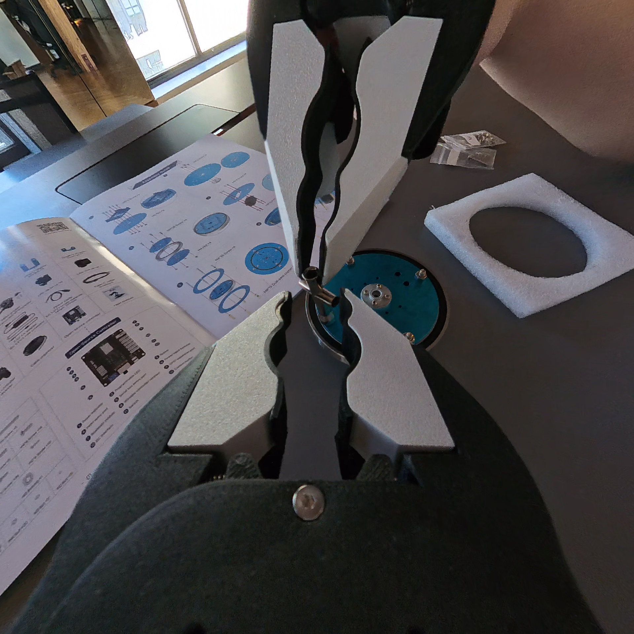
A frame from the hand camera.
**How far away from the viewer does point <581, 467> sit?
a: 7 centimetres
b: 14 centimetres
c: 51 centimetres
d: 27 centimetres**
b

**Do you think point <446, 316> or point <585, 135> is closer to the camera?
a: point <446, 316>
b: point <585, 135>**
a

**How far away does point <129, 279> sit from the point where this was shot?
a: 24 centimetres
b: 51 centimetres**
a

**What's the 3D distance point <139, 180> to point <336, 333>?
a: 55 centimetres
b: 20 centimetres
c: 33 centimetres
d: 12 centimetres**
c

